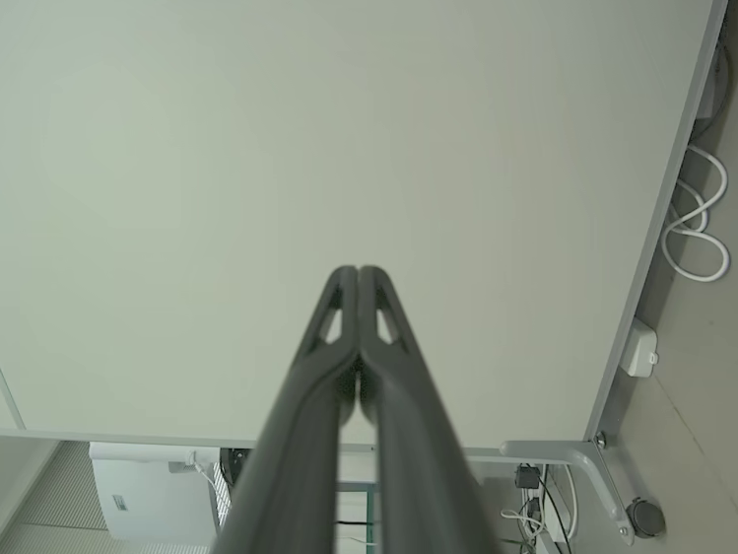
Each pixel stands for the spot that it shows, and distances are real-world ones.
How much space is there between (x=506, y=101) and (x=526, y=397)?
567 mm

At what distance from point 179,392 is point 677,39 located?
3.287 ft

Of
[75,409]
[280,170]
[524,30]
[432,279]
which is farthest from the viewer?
[75,409]

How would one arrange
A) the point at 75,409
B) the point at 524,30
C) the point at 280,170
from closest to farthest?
the point at 524,30 < the point at 280,170 < the point at 75,409

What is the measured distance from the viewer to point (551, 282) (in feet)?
2.65

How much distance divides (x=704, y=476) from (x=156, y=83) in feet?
3.29

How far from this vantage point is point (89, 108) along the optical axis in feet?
2.17

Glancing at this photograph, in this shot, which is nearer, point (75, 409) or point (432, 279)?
point (432, 279)

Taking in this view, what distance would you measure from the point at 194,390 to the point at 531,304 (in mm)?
649

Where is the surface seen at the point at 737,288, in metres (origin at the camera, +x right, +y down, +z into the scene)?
(0.522, 0.016, 0.673)

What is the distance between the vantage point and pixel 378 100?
2.165 ft

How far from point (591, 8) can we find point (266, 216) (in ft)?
1.76

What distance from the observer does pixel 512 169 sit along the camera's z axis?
710mm

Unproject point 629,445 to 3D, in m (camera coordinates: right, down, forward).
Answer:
(0.518, 0.335, 0.964)

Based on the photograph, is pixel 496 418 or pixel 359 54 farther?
pixel 496 418

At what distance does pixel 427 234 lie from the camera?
2.507 ft

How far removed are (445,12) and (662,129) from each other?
1.172ft

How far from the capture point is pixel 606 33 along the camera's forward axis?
616mm

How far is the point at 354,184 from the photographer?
2.373 ft

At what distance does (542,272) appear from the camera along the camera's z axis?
31.46 inches

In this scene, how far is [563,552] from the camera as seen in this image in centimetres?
129.4

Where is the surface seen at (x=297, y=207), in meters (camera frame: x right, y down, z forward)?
(-0.112, -0.108, 0.741)

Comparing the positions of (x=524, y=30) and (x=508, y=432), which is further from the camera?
(x=508, y=432)
